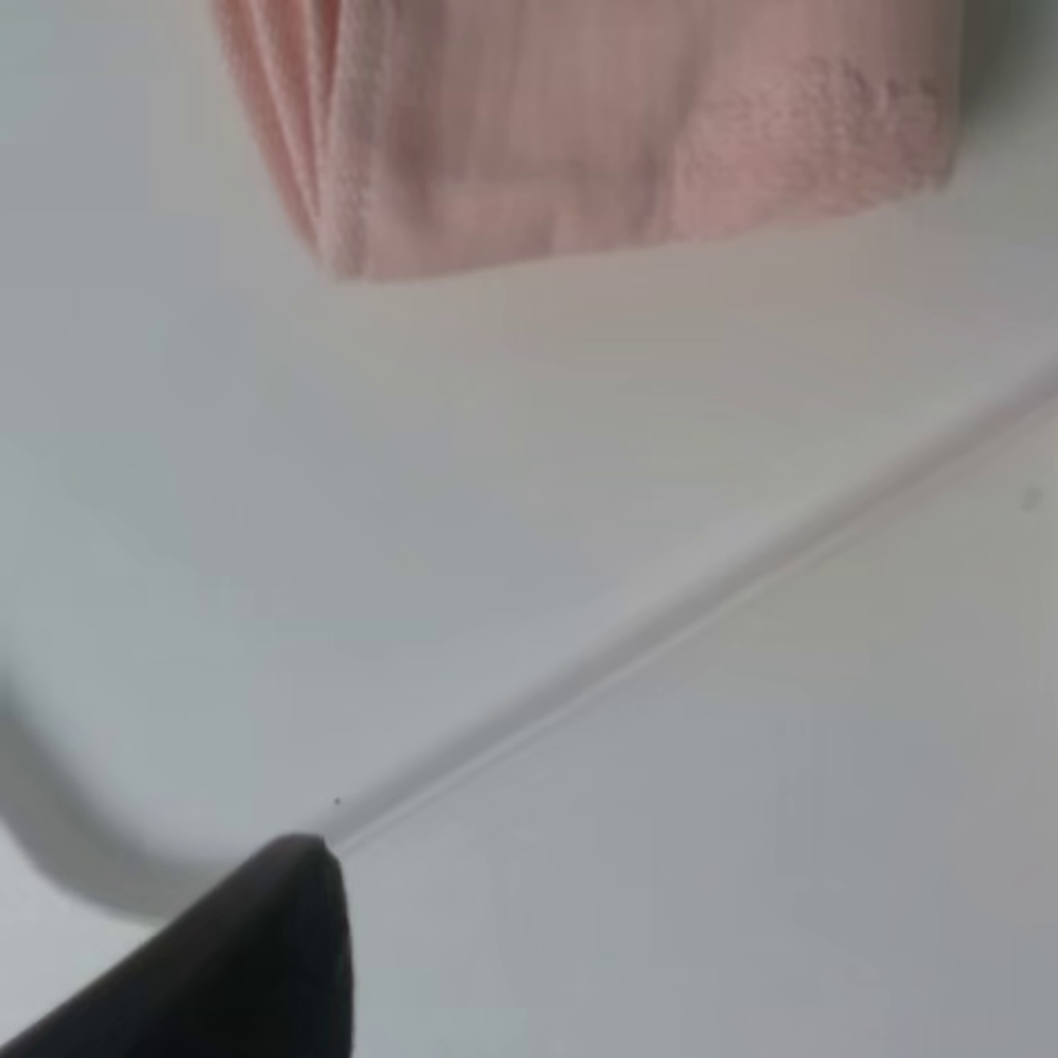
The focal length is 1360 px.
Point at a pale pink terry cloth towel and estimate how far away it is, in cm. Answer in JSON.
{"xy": [442, 136], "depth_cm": 21.1}
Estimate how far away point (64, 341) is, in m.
0.27
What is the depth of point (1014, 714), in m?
0.30
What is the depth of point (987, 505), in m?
0.29
